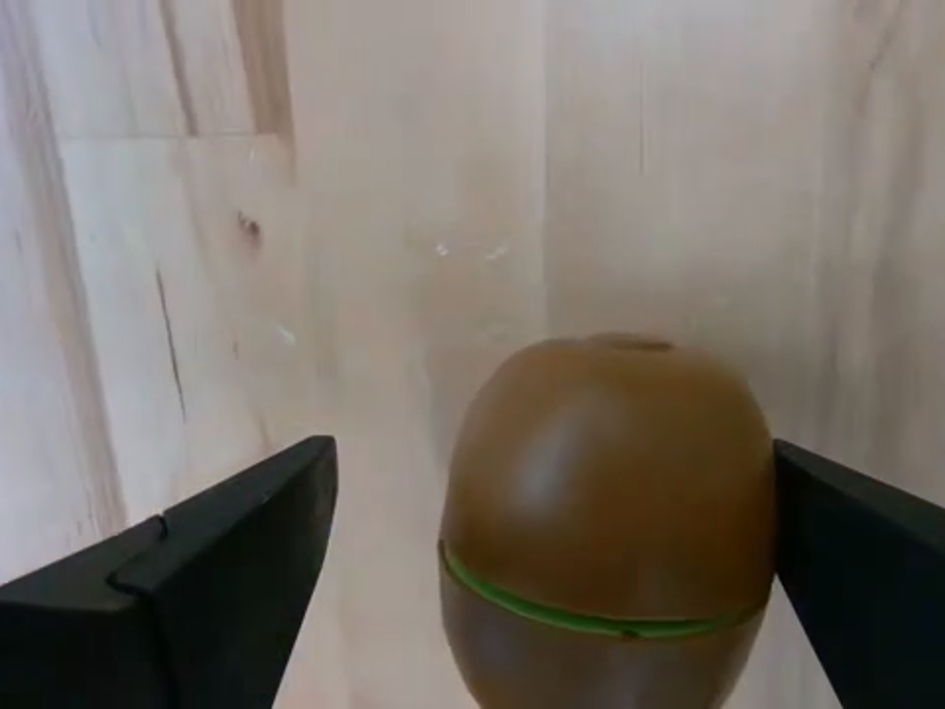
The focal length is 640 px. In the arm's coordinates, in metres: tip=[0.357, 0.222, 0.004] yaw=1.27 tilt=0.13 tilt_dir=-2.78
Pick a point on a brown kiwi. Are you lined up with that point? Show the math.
Brown kiwi: at (609, 501)
Spot straight below the gripper: (560, 471)
Error right in the picture ~ 0.006 m
Error up in the picture ~ 0.006 m (as if seen from straight overhead; perspective puts the point's pixel below the landing spot)
Picture right, in the arm's axes = (cos(yaw), sin(yaw)) = (cos(1.27), sin(1.27)) = (0.296, 0.955)
Picture up, in the arm's axes = (-sin(yaw), cos(yaw)) = (-0.955, 0.296)
Move = error right * picture right + error up * picture up = 0.006 * (0.296, 0.955) + 0.006 * (-0.955, 0.296) = (-0.004, 0.008) m
New position = tip + move = (0.357, 0.222) + (-0.004, 0.008) = (0.353, 0.230) m
Distance to move = sqrt((-0.004)**2 + 0.008**2) = 0.009 m
Lined up (within 0.02 m)? 0.009 < 0.02, so yes
